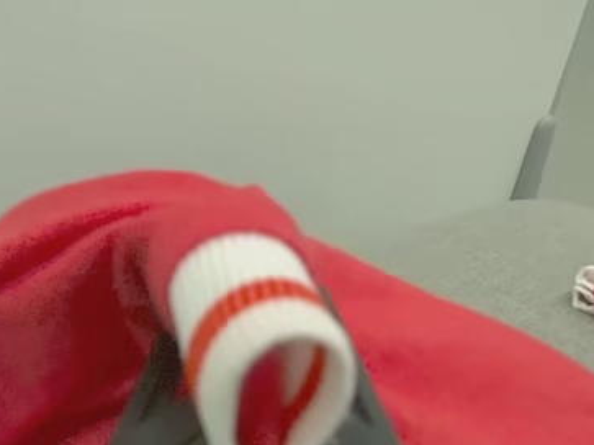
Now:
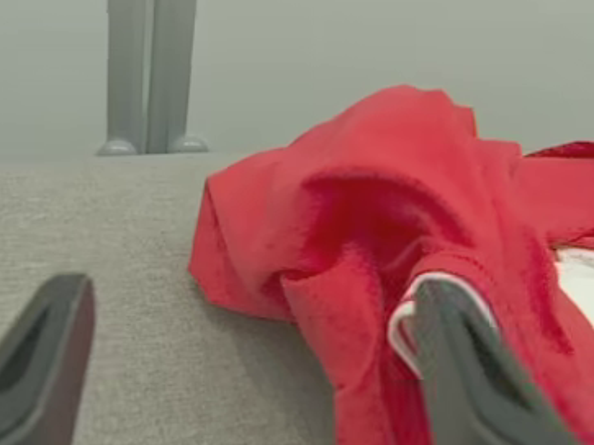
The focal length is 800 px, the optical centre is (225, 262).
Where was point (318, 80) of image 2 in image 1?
out of view
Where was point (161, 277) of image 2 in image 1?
out of view
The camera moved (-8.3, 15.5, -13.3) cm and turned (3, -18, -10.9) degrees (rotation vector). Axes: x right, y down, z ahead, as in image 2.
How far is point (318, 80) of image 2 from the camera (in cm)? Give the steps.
In image 1: out of view, so can't triangulate
Depth ≈ 77.8 cm
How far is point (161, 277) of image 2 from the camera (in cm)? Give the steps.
In image 1: out of view, so can't triangulate
Depth ≈ 32.7 cm
